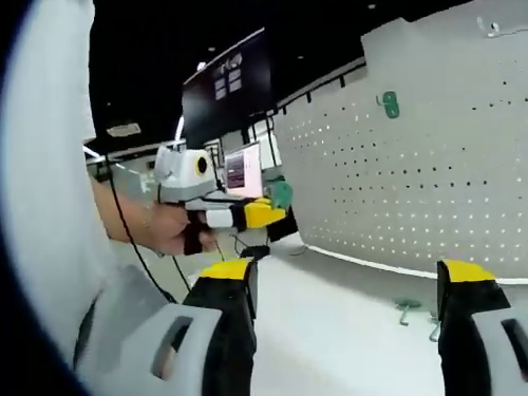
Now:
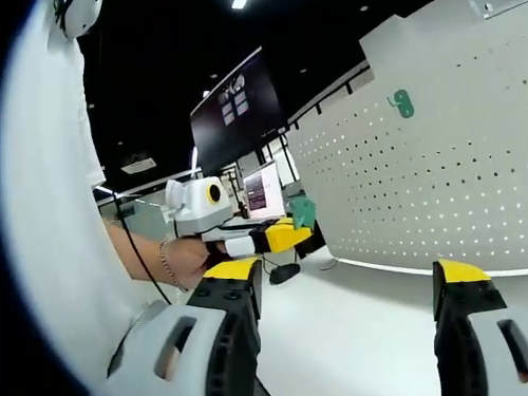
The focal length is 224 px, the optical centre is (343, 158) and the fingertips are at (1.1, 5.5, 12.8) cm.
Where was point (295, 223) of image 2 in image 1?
[272, 203]
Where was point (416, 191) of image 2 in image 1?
[392, 189]
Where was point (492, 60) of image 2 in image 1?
[484, 77]
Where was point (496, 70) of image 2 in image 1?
[486, 87]
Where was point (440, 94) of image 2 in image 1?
[428, 100]
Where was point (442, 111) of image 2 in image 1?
[427, 117]
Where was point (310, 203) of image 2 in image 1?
[288, 188]
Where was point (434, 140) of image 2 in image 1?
[416, 143]
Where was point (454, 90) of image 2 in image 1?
[442, 99]
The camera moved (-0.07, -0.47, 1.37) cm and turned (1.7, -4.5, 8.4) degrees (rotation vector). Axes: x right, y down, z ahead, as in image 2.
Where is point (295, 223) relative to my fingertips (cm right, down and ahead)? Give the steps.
In image 1: (272, 203)
Lens distortion: small
Without the rotation = (272, 203) rotated by (-1.7, 4.5, -8.4) degrees = (298, 217)
Shift in y = 217 − 223 = -6 px, too small to triangulate
Depth ≈ 23.3 cm
Right of the camera ≈ -5.3 cm
Down from the camera ≈ 7.1 cm
From the fingertips = (right, down, depth) − fingertips = (-5.3, 7.1, 23.3) − (1.1, 5.5, 12.8) = (-6.4, 1.6, 10.5) cm
Between the fingers? no
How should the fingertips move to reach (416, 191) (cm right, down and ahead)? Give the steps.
In image 1: (392, 189)
Lens distortion: small
Without the rotation = (392, 189) rotated by (-1.7, 4.5, -8.4) degrees = (416, 188)
Shift in y = 188 − 191 = -3 px, too small to triangulate
Depth ≈ 35.3 cm
Right of the camera ≈ 12.1 cm
Down from the camera ≈ 5.6 cm
From the fingertips = (right, down, depth) − fingertips = (12.1, 5.6, 35.3) − (1.1, 5.5, 12.8) = (11.0, 0.1, 22.5) cm
Between the fingers? no
